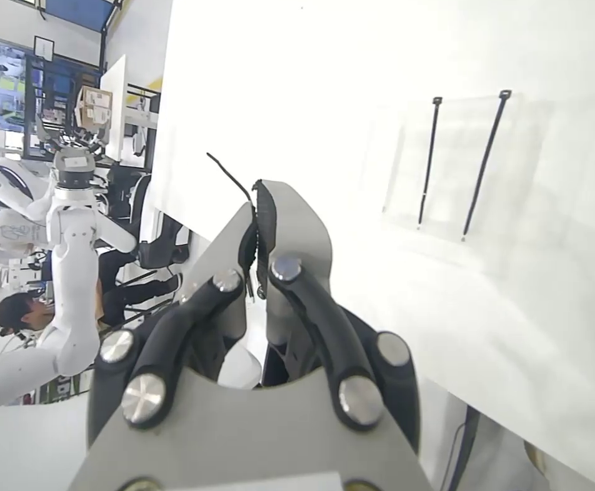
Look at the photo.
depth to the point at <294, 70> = 34.3 cm.
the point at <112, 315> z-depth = 215.0 cm.
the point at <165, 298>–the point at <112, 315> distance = 42.9 cm.
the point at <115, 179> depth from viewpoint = 240.6 cm.
